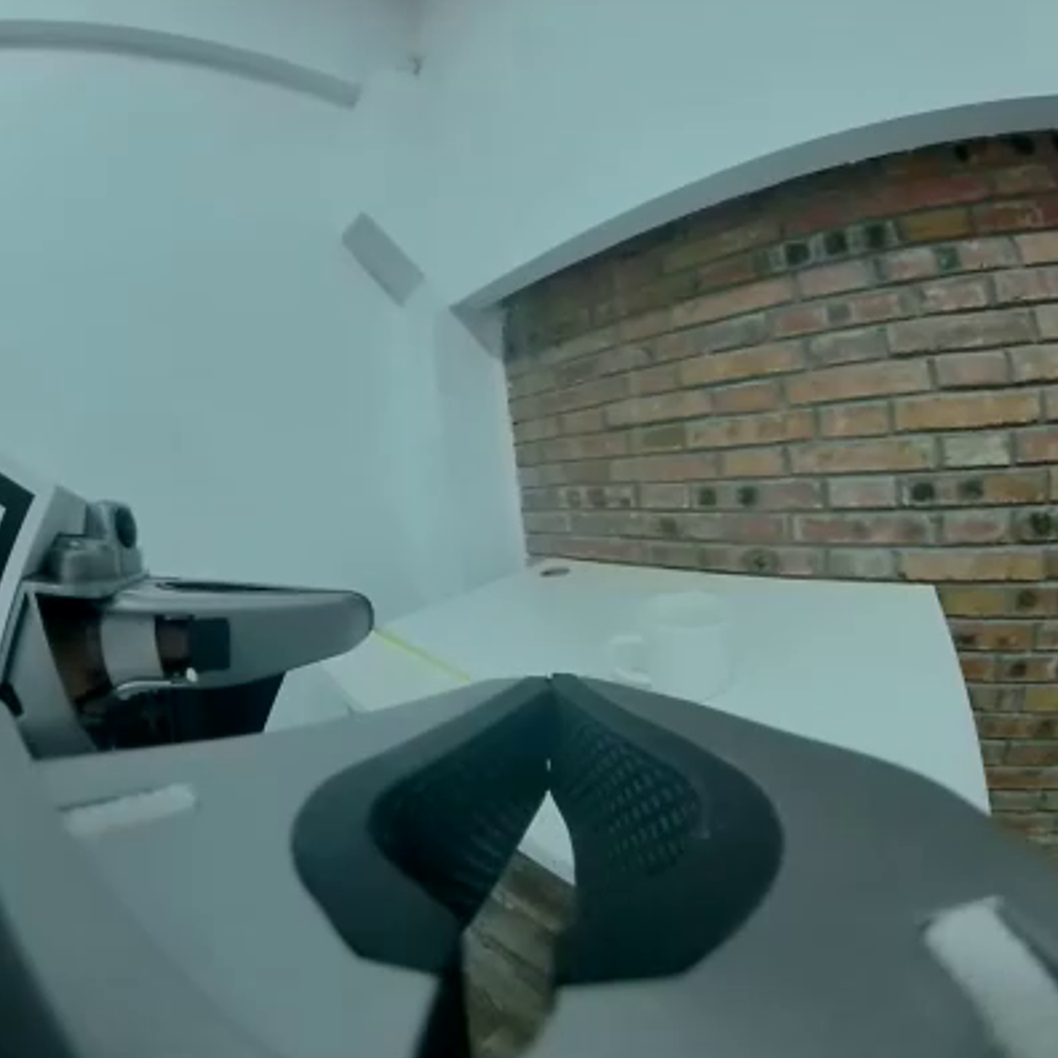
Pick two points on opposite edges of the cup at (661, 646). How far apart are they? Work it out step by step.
Physical size ≈ 12.3 cm
Opposite edges: (607, 646), (728, 646)
Size in the image = 728 - 607 = 121 px
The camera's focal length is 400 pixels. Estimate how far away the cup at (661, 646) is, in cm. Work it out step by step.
Depth = focal length × physical size / size in the image = 400 × 12.3 / 121 = 40.7 cm
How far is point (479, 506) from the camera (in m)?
0.993
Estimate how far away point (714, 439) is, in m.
0.724
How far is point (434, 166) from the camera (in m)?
0.910
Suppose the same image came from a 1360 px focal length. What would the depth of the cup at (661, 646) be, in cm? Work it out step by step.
Depth = focal length × physical size / size in the image = 1360 × 12.3 / 121 = 138.2 cm
